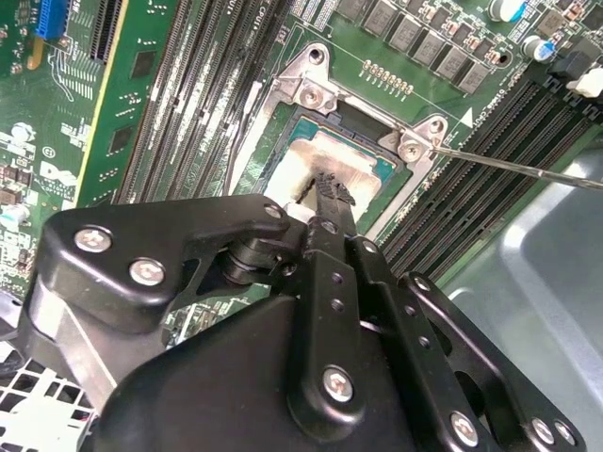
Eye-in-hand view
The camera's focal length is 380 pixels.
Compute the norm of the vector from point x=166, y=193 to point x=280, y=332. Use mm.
114
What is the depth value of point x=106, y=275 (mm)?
64
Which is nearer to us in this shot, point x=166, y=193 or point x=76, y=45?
point x=76, y=45
